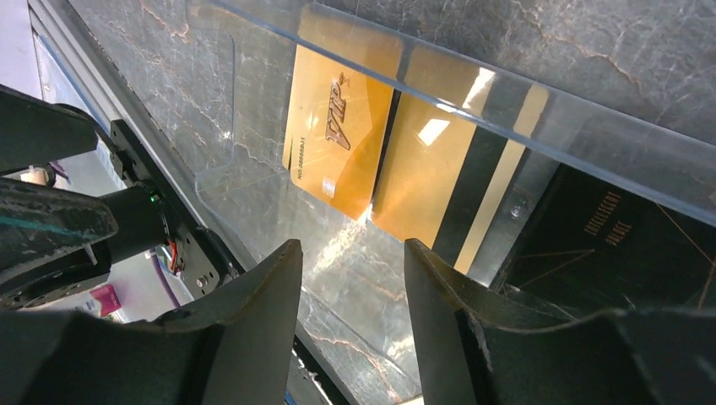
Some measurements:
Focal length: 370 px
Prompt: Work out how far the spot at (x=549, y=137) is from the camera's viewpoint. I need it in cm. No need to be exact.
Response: 13 cm

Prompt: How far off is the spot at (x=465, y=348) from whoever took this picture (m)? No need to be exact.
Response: 0.07 m

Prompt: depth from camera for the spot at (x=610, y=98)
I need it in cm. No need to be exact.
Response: 11 cm

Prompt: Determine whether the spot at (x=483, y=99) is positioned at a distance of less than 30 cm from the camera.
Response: Yes

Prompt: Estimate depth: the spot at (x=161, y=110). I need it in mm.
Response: 310 mm

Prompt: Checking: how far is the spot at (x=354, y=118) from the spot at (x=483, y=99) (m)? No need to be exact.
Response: 0.06 m

